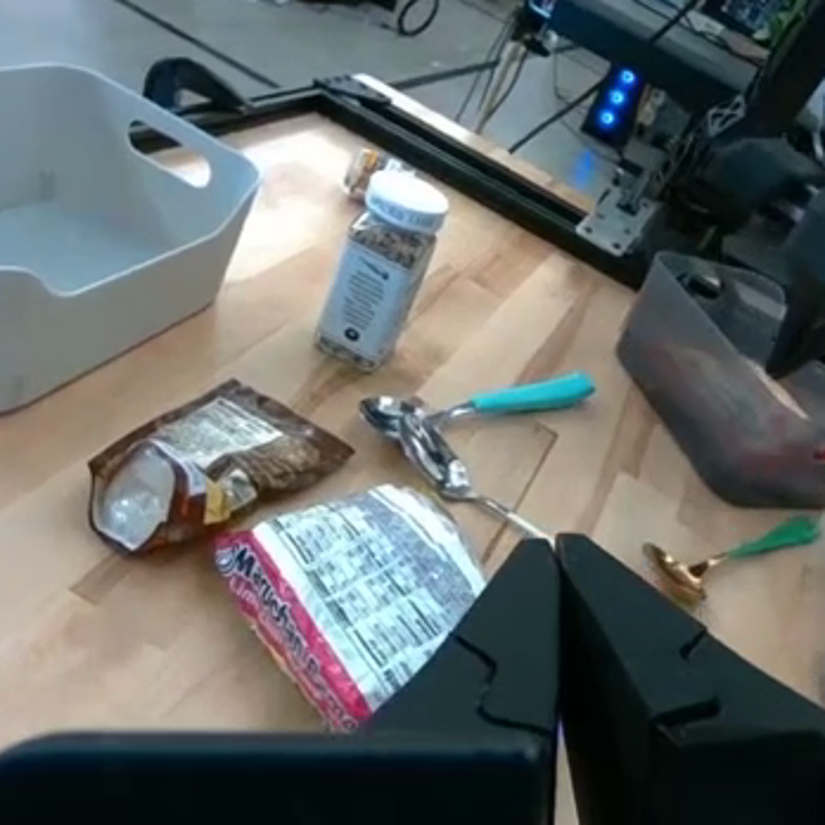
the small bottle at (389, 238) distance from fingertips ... 32.9 centimeters
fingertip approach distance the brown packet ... 23.1 centimeters
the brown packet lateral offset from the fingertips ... 12.4 centimeters left
